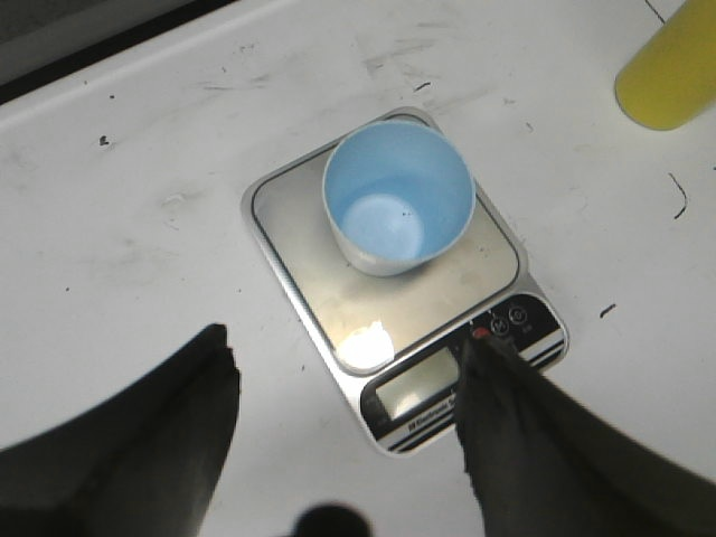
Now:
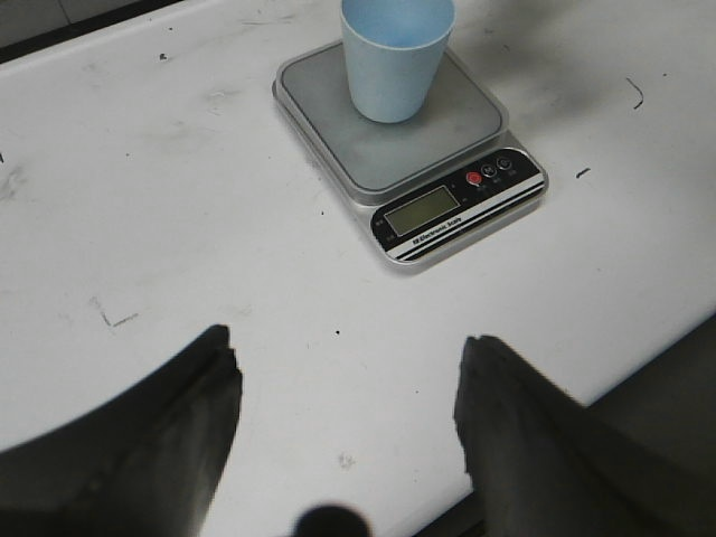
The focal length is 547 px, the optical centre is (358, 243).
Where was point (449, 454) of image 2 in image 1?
out of view
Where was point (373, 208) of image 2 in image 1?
[362, 381]
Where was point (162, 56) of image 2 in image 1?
[103, 140]
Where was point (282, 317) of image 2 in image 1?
[255, 516]
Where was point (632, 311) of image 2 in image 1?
hidden
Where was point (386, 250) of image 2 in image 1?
[376, 438]
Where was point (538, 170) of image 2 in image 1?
[558, 324]
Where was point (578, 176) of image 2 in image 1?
[602, 315]
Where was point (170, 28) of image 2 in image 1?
[111, 96]
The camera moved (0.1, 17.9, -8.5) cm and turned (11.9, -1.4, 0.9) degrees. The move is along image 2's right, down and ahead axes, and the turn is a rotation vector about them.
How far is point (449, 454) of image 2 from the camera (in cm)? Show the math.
Same point in image 1: out of view, so can't triangulate
Estimated depth ≈ 33.7 cm
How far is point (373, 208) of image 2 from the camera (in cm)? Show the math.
Same point in image 1: (362, 381)
Lens distortion: small
Without the rotation = (362, 381) rotated by (-11.9, 1.4, -0.9) degrees = (380, 510)
Shift in y = 510 - 208 = 302 px
Pixels from centre = 510 - 243 = 267 px
Depth = (focal length * move down - pixels from centre * move ahead) / shift = (547 * 17.9 - 267 * (-8.5)) / 302 = (9791.3 - (-2269.5)) / 302 = 12060.8 / 302 = 39.9 cm
